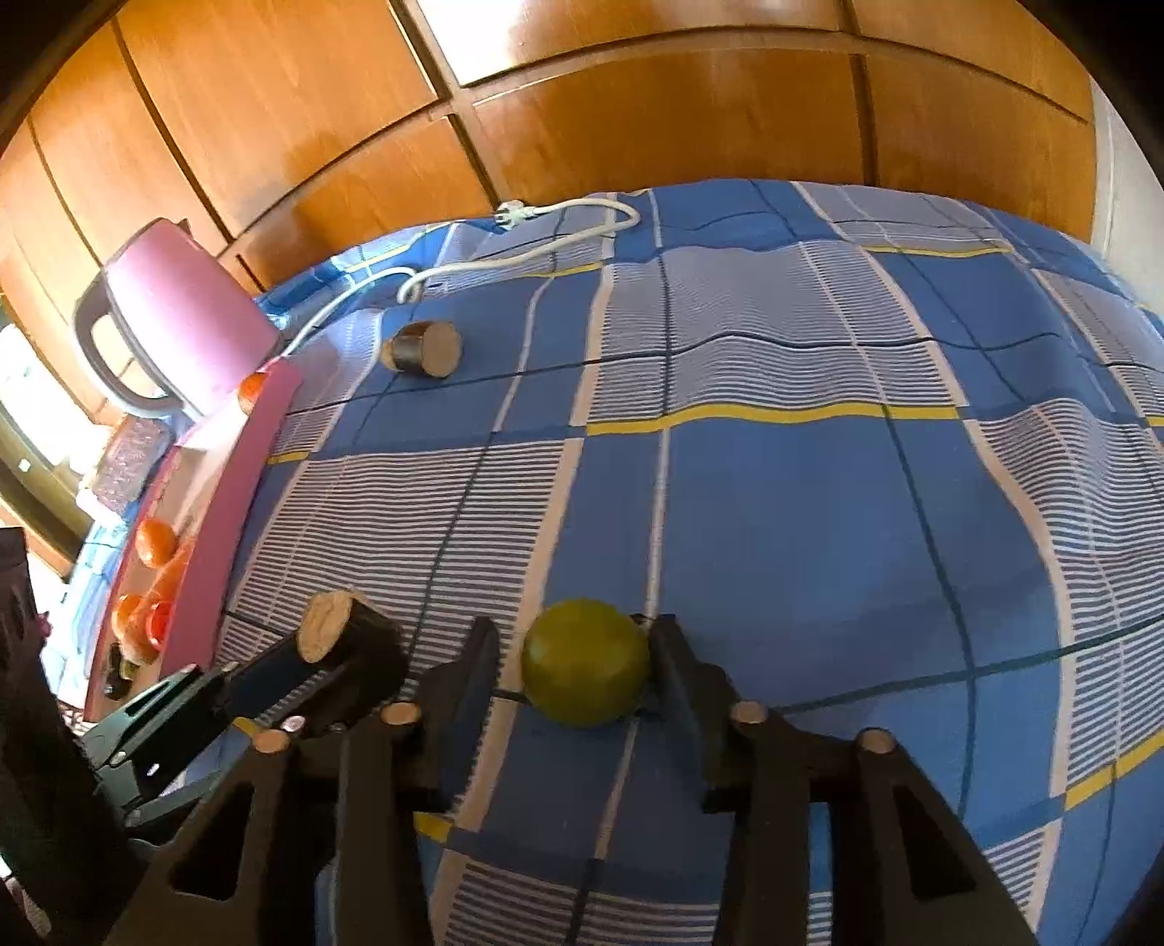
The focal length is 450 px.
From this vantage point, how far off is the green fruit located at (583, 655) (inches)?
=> Roughly 3.9 inches.
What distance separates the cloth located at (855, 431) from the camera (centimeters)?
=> Roughly 14.0 centimeters.
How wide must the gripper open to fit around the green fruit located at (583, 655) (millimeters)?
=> Roughly 31 millimeters.
